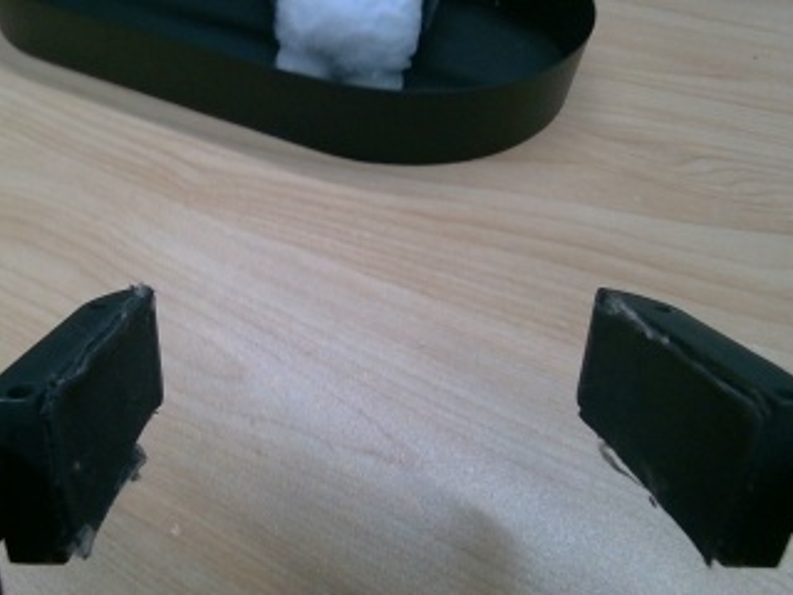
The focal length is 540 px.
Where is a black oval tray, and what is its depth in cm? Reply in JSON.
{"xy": [187, 50], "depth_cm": 19.9}
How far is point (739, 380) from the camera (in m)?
0.065
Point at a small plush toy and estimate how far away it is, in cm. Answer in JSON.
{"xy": [348, 40], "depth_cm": 19.6}
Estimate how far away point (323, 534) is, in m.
0.118
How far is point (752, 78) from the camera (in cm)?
23.8
